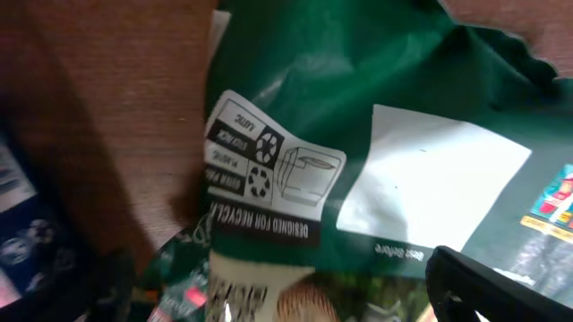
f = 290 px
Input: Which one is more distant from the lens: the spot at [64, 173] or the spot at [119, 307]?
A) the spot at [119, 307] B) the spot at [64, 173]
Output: B) the spot at [64, 173]
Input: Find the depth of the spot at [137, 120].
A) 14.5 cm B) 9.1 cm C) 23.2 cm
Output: A) 14.5 cm
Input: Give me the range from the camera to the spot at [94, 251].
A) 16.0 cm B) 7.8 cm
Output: A) 16.0 cm
